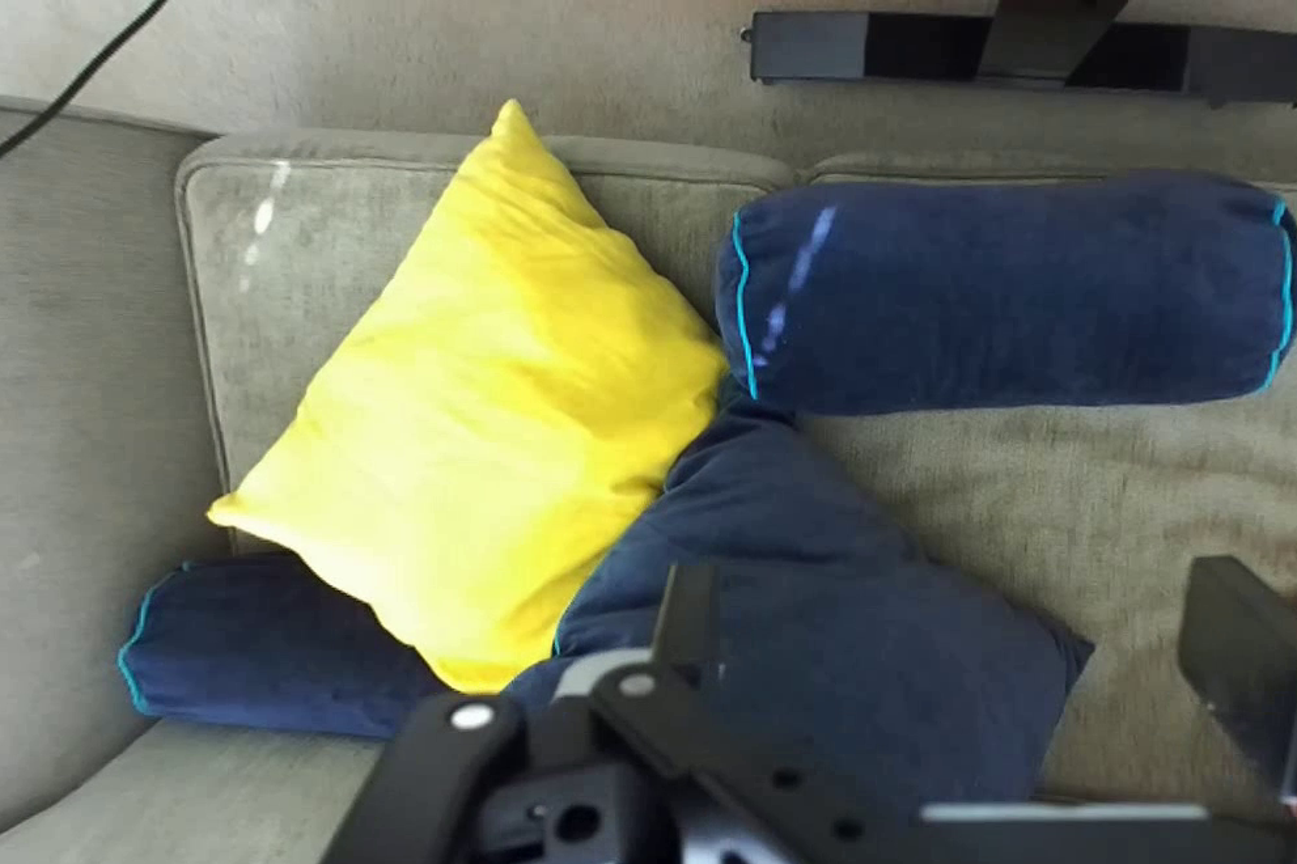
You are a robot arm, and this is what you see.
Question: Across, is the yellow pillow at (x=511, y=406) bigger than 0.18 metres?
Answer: Yes

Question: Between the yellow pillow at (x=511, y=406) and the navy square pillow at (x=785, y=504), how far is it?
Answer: 0.222 metres

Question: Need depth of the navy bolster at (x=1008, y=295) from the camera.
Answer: 0.675 metres

